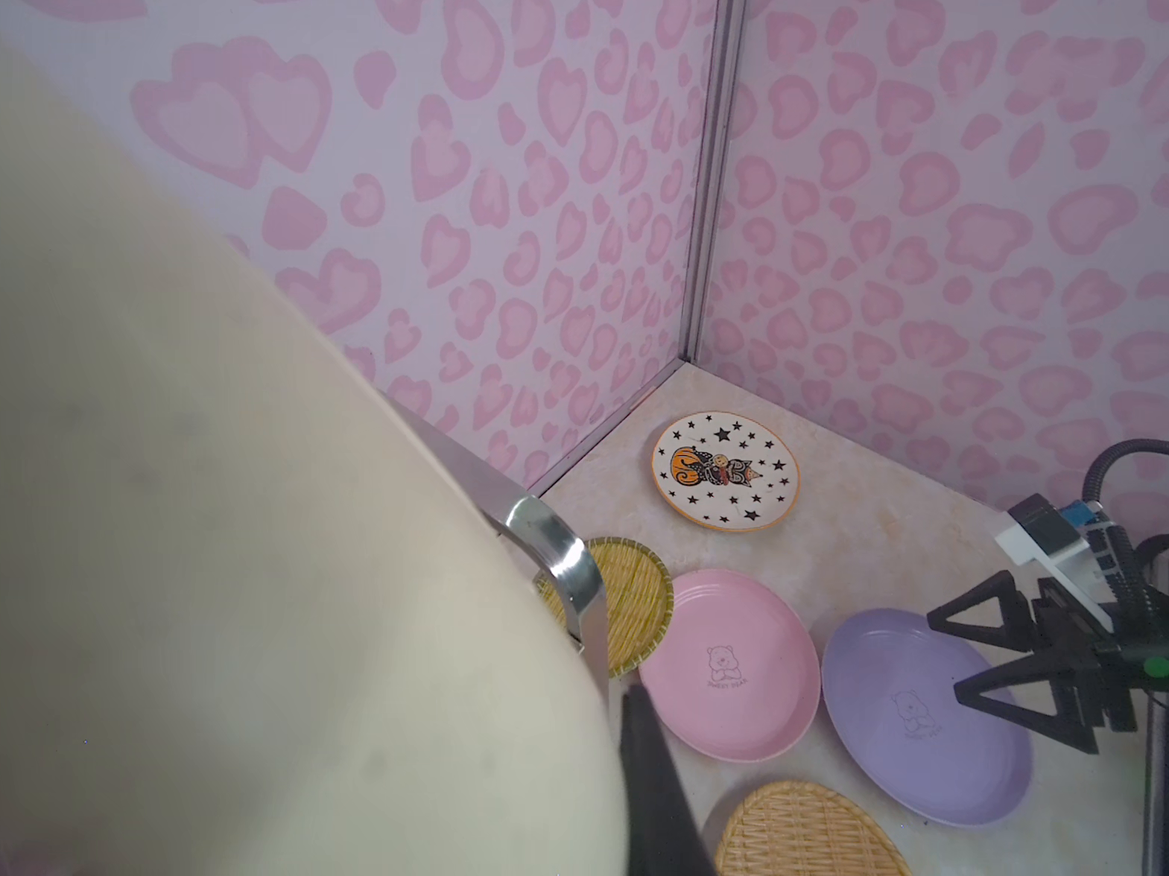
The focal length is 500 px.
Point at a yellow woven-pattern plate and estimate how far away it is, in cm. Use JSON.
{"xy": [632, 570], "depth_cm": 62.6}
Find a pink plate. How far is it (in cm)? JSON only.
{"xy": [732, 669], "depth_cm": 56.5}
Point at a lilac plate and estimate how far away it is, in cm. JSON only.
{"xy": [945, 756], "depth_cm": 50.9}
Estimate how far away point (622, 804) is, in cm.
6.5
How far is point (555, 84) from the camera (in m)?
0.515
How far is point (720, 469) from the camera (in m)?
0.763
